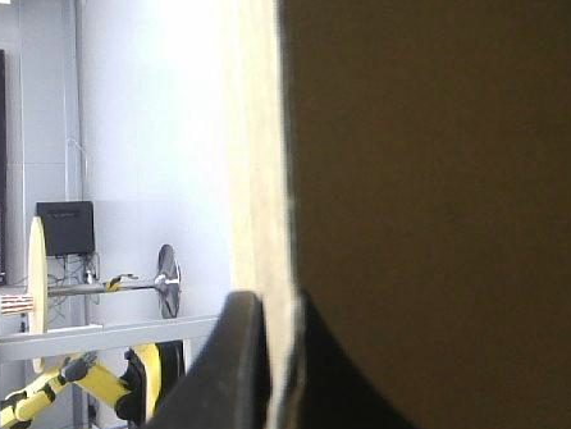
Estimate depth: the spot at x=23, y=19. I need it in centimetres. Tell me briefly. The camera is separated from the spot at x=23, y=19 by 568.5 cm.
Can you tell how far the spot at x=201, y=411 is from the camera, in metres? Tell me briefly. Looking through the camera, the spot at x=201, y=411 is about 0.079 m away.
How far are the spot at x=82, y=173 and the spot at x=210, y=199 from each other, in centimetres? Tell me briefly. The spot at x=82, y=173 and the spot at x=210, y=199 are 270.9 cm apart.
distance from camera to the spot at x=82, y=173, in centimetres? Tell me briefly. The camera sees the spot at x=82, y=173 at a depth of 588.2 cm.
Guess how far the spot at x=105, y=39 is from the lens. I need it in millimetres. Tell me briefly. The camera sees the spot at x=105, y=39 at a depth of 5265 mm.
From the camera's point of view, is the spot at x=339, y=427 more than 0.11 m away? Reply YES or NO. NO.
